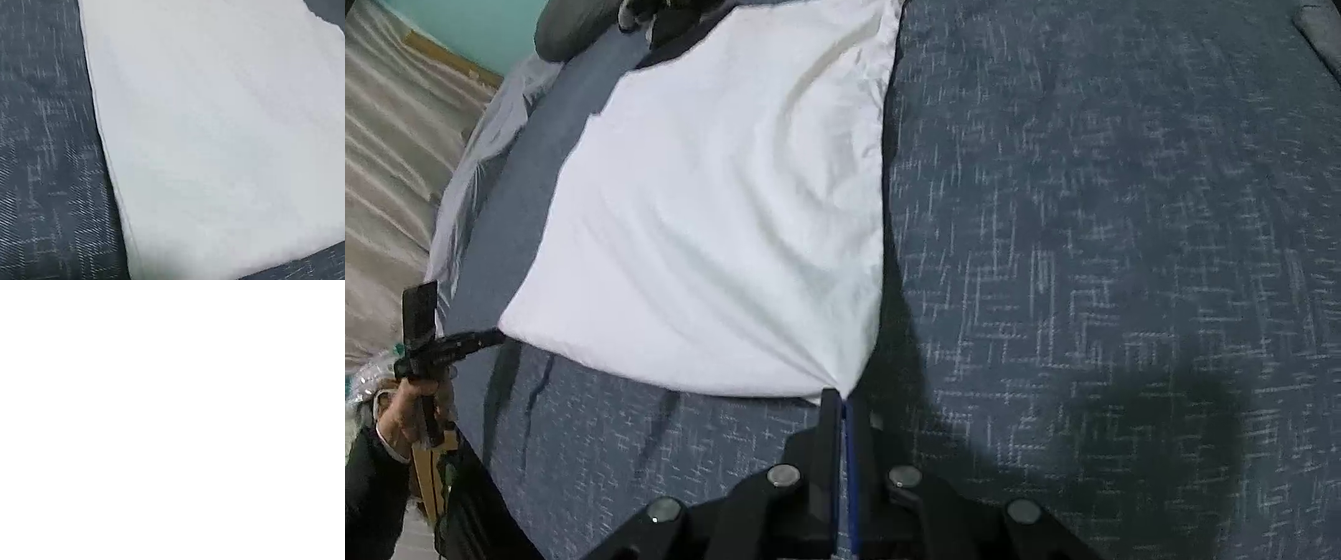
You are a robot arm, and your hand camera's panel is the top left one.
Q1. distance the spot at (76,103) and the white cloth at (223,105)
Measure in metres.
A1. ~0.10 metres

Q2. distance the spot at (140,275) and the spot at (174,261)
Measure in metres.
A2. ~0.02 metres

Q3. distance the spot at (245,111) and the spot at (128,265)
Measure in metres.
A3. ~0.15 metres

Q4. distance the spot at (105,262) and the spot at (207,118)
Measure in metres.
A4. ~0.12 metres

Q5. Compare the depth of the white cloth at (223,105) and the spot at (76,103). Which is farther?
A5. Looks like the white cloth at (223,105).

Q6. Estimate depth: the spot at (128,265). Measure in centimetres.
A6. Roughly 14 centimetres from the viewpoint.

